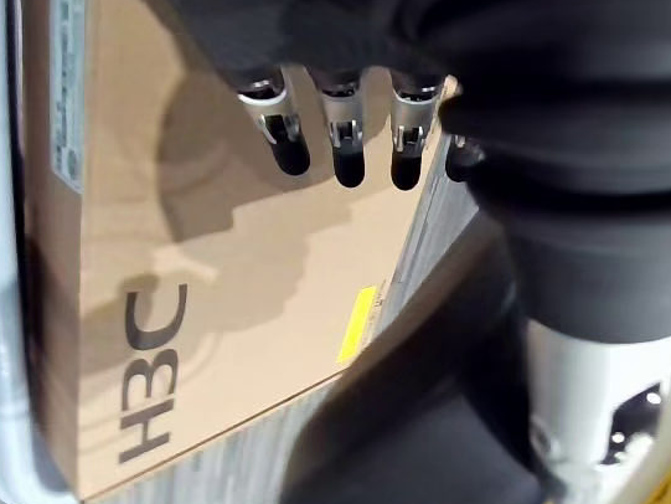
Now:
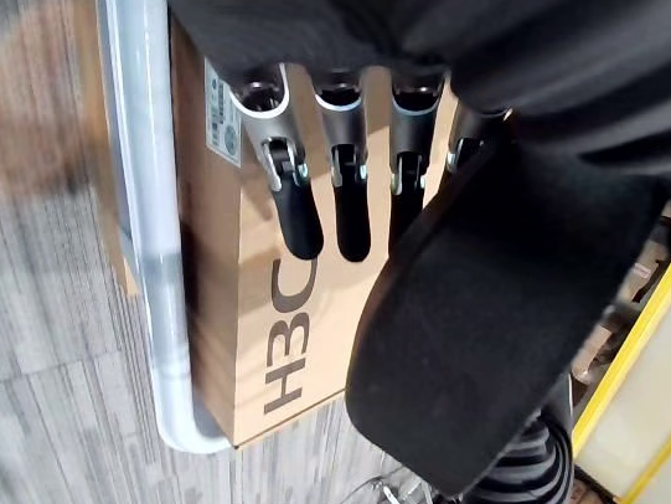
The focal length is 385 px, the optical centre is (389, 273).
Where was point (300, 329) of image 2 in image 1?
[166, 368]
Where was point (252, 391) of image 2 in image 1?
[101, 439]
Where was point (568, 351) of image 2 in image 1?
moved
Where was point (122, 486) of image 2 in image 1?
out of view
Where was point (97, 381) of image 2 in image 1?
out of view
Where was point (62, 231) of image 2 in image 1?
out of view
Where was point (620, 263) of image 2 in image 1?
moved
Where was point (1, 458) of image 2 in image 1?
out of view
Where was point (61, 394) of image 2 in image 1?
out of view
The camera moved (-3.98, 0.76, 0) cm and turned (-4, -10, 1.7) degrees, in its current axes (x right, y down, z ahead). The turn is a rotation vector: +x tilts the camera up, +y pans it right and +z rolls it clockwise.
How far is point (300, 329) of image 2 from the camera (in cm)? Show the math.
Match in image 1: (166, 368)
Lens distortion: small
Corrected for the turn = (166, 368) rotated by (4, 10, -1.7) degrees = (253, 339)
Shift in x = 253 - 300 = -47 px
Pixels from centre = 253 - 389 = -136 px
Depth = (focal length × move right - pixels from centre × move ahead) / shift = (385 × (-3.98) - (-136) × 0) / (-47) = (-1532.3 - 0) / (-47) = -1532.3 / (-47) = 32.6 cm
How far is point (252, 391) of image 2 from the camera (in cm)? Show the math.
Match in image 1: (101, 439)
Lens distortion: small
Corrected for the turn = (101, 439) rotated by (4, 10, -1.7) degrees = (204, 400)
Shift in x = 204 - 252 = -48 px
Pixels from centre = 204 - 389 = -185 px
Depth = (focal length × move right - pixels from centre × move ahead) / shift = (385 × (-3.98) - (-185) × 0) / (-48) = (-1532.3 - 0) / (-48) = -1532.3 / (-48) = 31.9 cm
